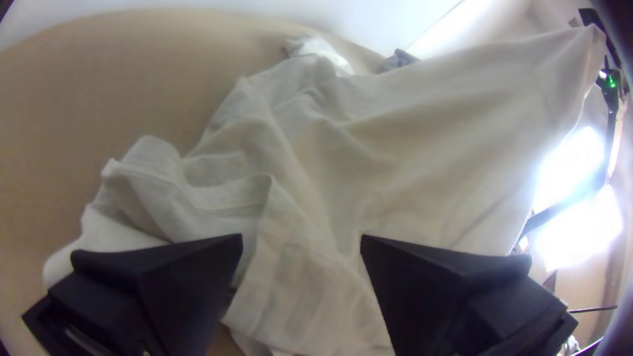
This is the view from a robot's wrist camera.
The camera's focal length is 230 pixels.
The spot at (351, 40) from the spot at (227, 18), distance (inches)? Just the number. 23.6
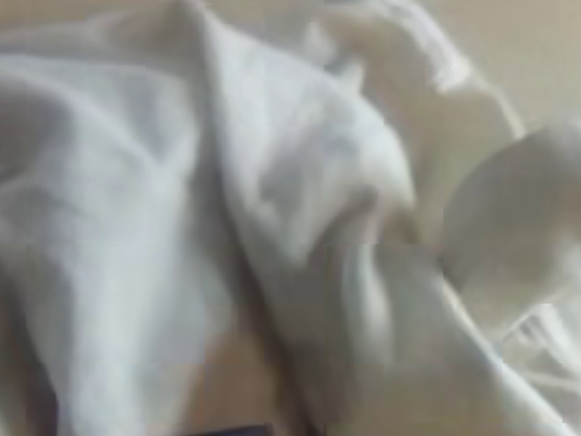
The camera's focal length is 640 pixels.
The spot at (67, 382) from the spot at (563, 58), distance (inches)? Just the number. 10.0
